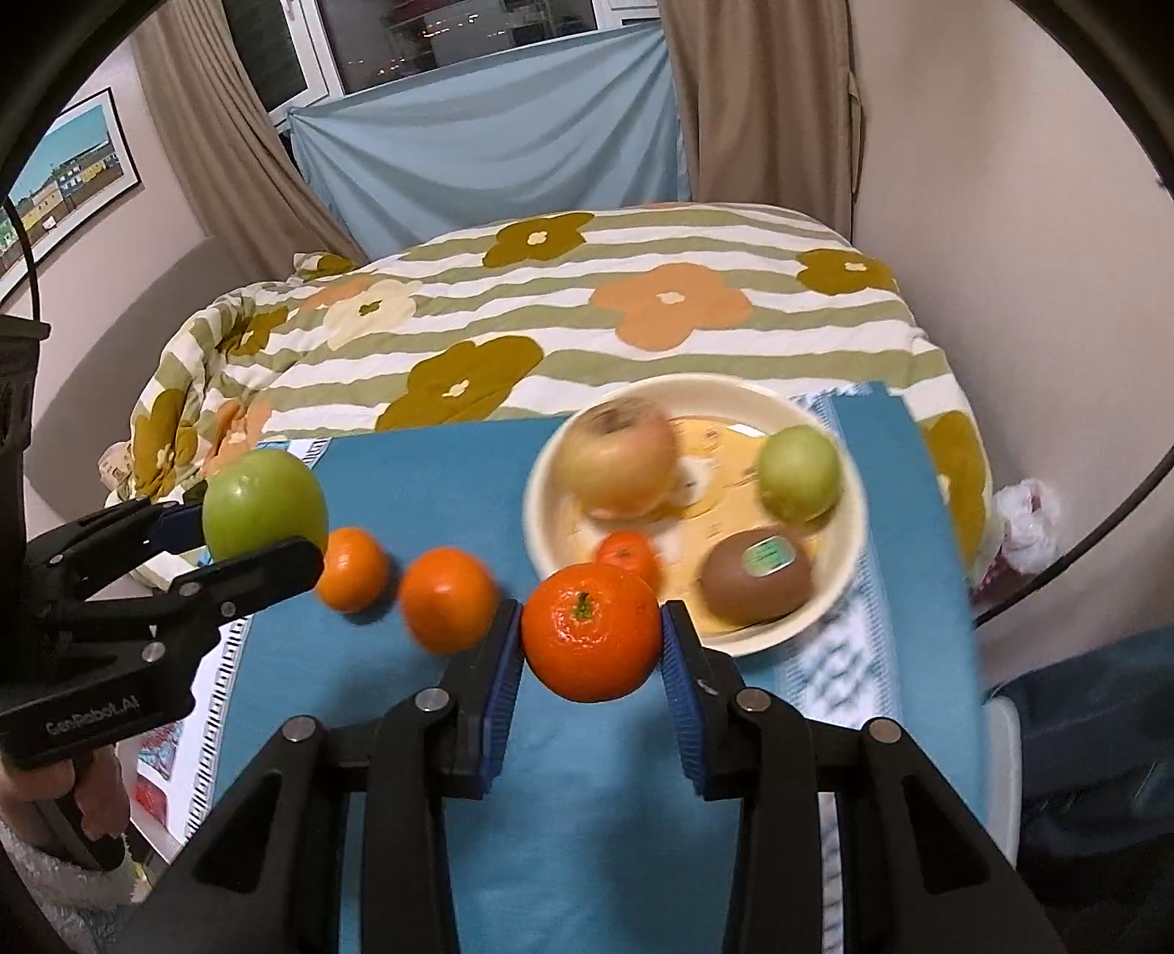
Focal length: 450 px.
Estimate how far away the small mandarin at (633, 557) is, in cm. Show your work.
True size ≈ 3.6 cm
Edges: (603, 540), (662, 573)
Apparent size = √((662 - 603)² + (573 - 540)²) = 68 px
Depth = focal length · true size / apparent size = 450 · 3.6 / 68 = 23.8 cm
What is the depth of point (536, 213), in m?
1.309
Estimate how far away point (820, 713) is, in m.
0.198
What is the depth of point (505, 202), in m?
1.272
